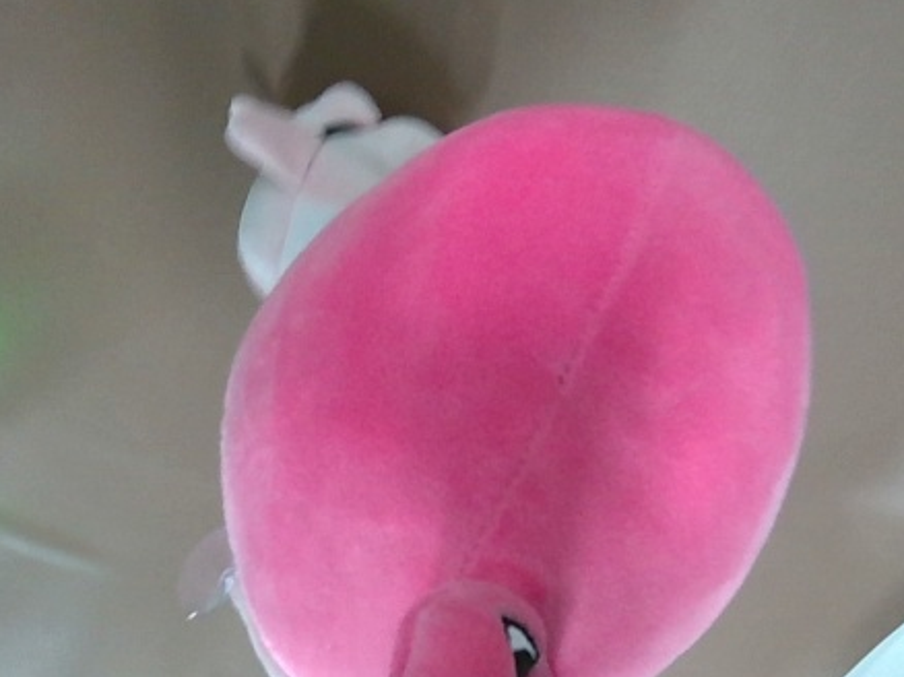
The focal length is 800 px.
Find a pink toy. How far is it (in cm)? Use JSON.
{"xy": [519, 387], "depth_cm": 14.9}
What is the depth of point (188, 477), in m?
0.822
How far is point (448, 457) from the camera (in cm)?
14.6
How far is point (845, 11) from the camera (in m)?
0.421
